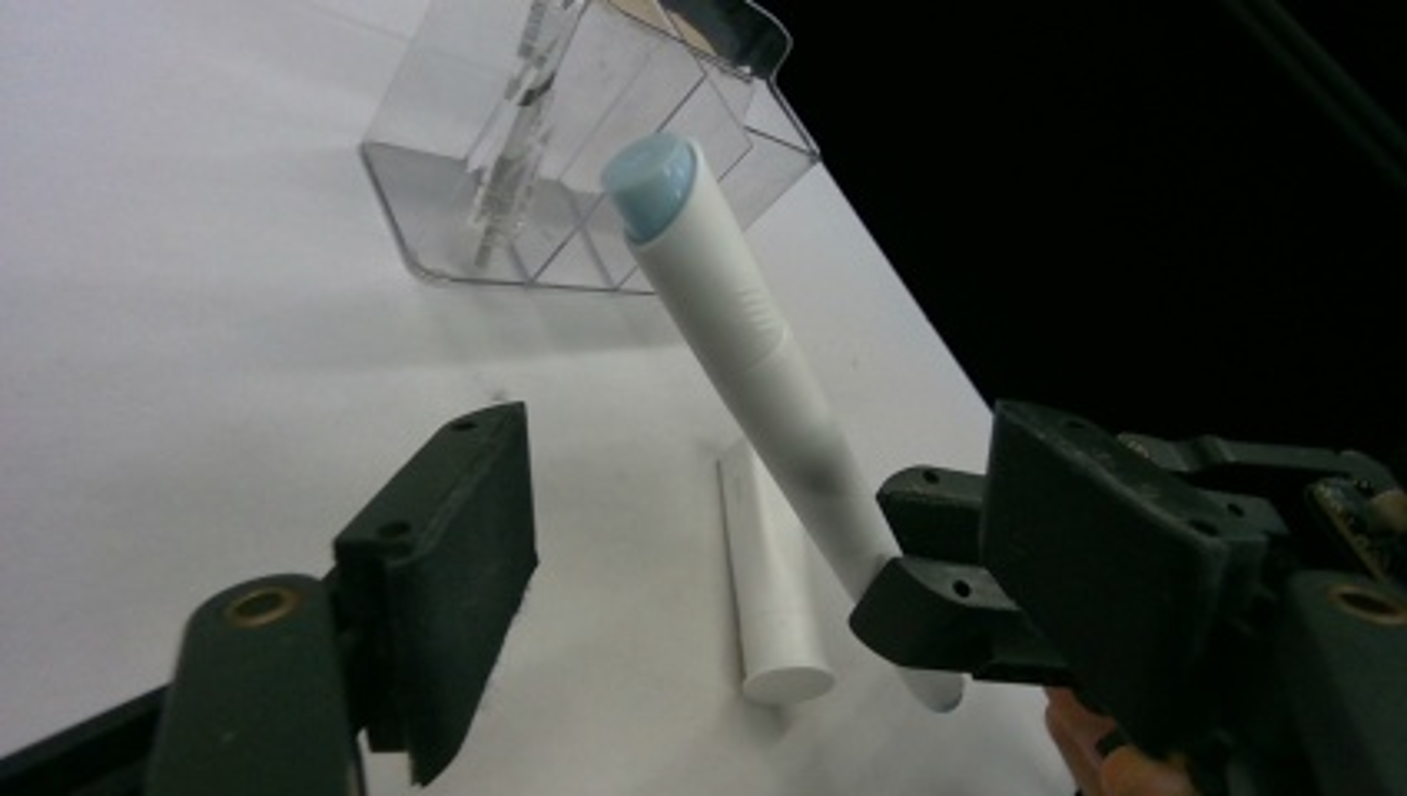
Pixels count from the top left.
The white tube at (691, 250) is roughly 12 millimetres across.
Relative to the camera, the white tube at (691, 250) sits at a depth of 82 millimetres.
